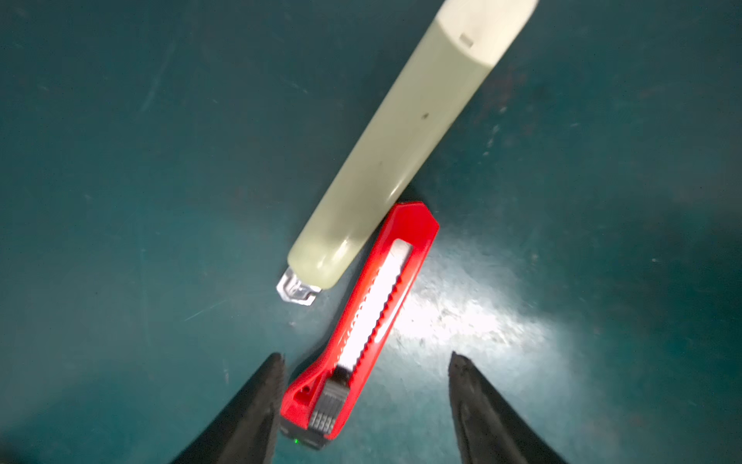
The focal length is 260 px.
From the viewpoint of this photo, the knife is 5.2in away.
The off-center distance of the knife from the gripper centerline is 0.1in to the left.
